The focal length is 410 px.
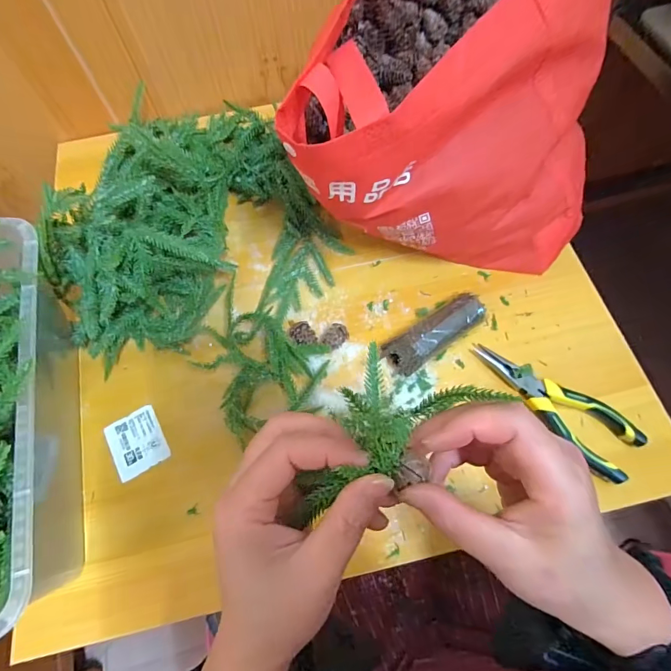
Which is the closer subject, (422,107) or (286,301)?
(422,107)

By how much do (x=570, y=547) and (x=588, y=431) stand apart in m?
0.26

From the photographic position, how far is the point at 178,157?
1.348 ft

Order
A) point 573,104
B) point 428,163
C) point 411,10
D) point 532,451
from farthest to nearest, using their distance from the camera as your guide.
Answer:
point 411,10 → point 573,104 → point 428,163 → point 532,451

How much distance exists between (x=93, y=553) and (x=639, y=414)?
512 mm

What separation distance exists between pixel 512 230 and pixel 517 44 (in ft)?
0.52

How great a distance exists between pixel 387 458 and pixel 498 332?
29.5cm

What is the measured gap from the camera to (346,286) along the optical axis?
0.46 m

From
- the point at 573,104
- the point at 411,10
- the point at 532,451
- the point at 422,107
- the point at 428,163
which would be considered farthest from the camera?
the point at 411,10

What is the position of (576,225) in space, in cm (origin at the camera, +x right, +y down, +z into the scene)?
(26.7, -12.2, 45.8)

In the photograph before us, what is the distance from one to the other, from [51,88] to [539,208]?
0.60m

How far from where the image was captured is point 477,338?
1.408 feet

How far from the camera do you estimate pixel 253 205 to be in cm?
51.3

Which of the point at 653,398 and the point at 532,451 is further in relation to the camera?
the point at 653,398

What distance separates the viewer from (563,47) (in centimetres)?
34.2

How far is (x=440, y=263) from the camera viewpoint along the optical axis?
0.47 meters

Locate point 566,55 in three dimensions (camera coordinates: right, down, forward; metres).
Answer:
(0.195, -0.237, 0.350)

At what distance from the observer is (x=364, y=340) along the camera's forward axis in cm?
43.1

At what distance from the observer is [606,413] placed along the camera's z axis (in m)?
0.38

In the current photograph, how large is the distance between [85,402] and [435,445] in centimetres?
37.2

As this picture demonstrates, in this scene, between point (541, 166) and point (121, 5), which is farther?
point (121, 5)

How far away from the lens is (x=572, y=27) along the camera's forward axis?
335 mm

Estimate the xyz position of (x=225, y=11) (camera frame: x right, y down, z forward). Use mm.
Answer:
(-133, -393, 501)
